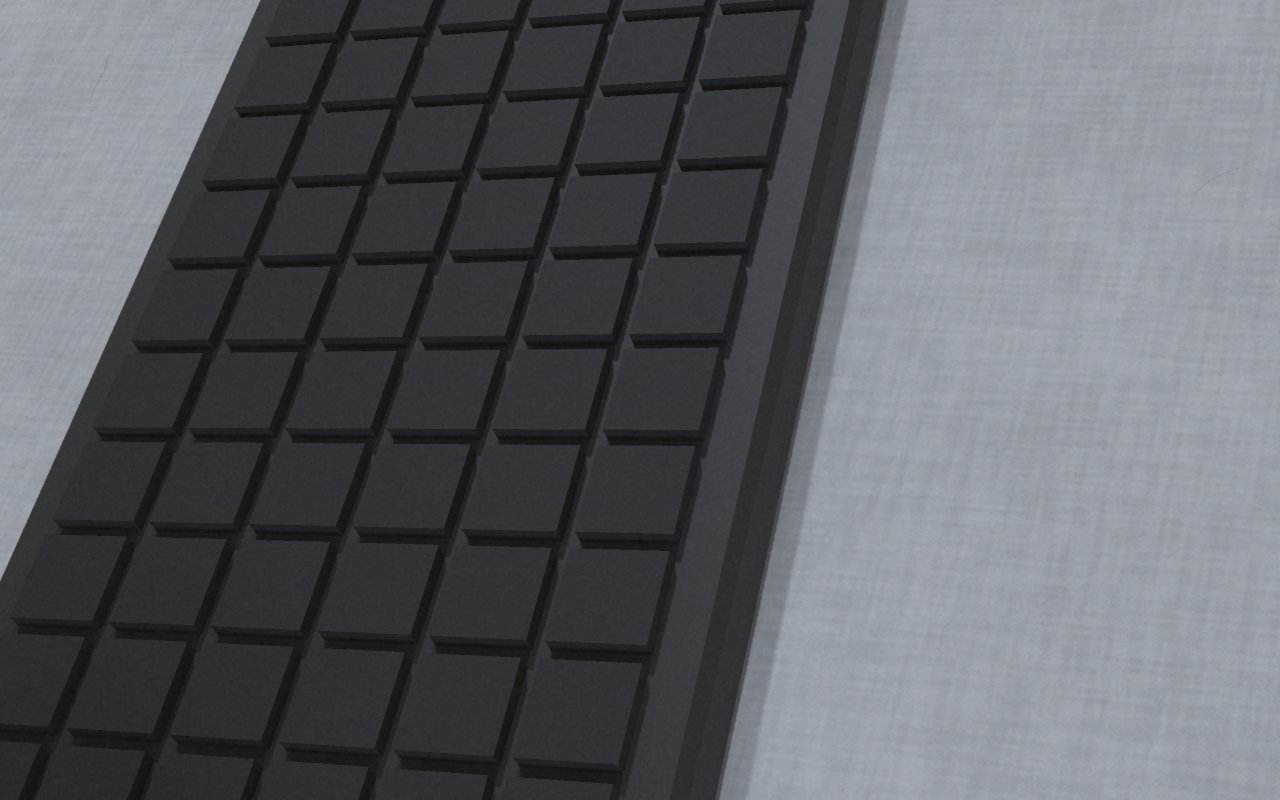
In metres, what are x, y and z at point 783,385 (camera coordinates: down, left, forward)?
(-0.002, -0.023, 0.330)

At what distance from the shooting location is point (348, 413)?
346 millimetres

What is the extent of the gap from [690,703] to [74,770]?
9.6cm

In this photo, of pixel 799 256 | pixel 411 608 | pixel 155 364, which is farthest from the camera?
pixel 155 364

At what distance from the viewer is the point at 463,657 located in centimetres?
30.9

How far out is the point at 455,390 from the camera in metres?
0.34

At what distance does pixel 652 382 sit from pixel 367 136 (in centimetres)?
9.0

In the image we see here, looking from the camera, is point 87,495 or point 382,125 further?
point 382,125

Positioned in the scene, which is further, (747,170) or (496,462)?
(747,170)

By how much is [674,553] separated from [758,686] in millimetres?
23

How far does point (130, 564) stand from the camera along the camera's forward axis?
13.53 inches

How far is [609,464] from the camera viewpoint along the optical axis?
323 millimetres

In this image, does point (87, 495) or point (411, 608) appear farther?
point (87, 495)

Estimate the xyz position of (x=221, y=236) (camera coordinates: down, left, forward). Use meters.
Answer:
(-0.030, 0.076, 0.382)

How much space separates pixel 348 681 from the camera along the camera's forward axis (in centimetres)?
31.2

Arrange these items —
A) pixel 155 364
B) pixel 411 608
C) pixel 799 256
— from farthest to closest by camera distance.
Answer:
pixel 155 364 → pixel 799 256 → pixel 411 608

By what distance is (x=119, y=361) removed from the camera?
0.37 m

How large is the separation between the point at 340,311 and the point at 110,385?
0.149ft

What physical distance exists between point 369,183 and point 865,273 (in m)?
0.09

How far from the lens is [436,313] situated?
0.35 metres

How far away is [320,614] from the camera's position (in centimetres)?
32.6

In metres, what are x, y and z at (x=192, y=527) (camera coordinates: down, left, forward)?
(0.021, 0.073, 0.343)

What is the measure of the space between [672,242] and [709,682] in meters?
0.08
